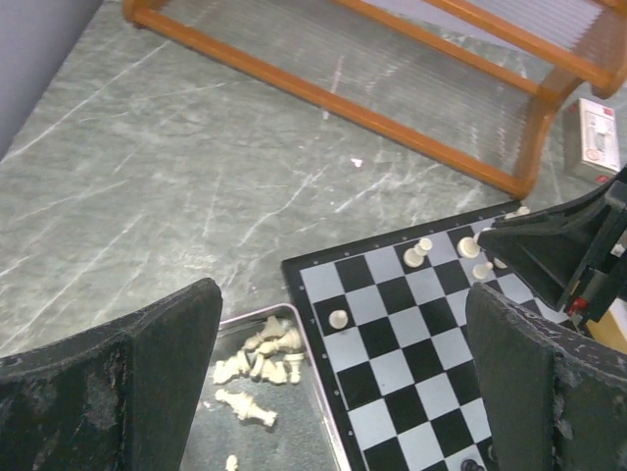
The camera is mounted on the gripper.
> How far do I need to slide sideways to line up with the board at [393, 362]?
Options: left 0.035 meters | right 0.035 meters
right 0.035 meters
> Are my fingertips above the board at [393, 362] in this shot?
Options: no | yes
yes
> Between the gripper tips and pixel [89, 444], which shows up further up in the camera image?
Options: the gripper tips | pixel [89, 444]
the gripper tips
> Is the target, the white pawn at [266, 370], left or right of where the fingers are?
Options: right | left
left
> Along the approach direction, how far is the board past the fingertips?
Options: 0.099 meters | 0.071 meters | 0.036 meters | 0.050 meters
0.071 meters
